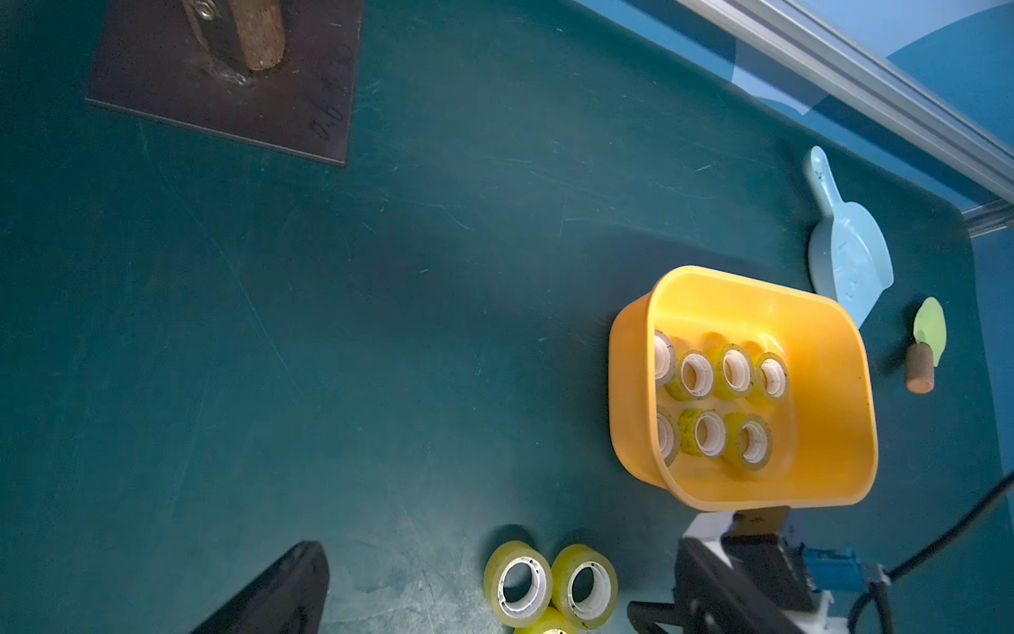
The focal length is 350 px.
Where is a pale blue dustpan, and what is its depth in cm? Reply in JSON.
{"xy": [850, 258], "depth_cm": 41.9}
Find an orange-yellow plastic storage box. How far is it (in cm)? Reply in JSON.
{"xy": [709, 307], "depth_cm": 33.0}
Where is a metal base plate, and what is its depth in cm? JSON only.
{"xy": [287, 109], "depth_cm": 24.5}
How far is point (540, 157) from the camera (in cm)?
31.0
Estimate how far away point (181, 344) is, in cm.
20.8
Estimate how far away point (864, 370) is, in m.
0.313
